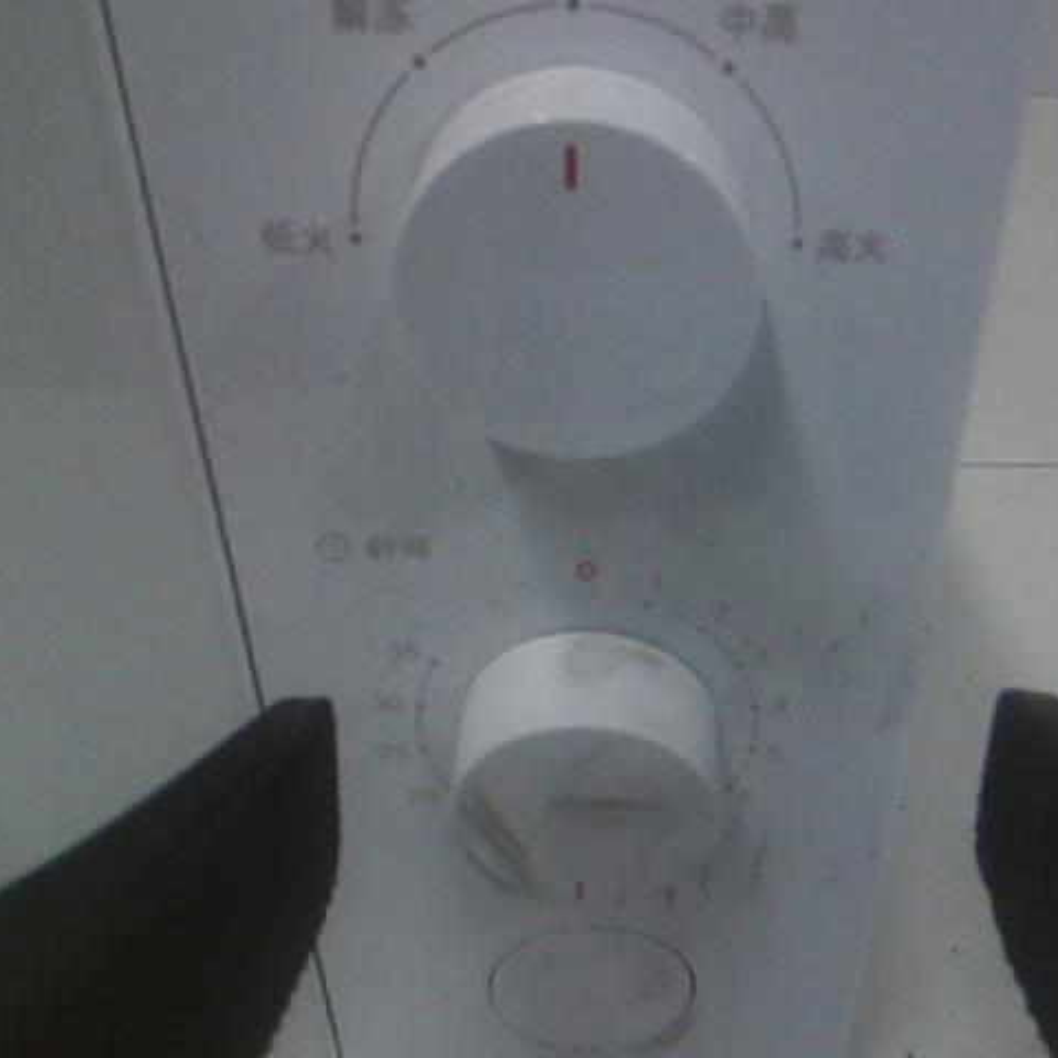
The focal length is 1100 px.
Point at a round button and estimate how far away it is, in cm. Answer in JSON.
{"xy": [598, 995], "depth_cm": 19.5}
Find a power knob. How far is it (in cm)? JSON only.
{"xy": [576, 265], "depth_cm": 10.7}
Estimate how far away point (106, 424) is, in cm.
13.5
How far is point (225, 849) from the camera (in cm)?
9.0
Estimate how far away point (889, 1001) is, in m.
0.246
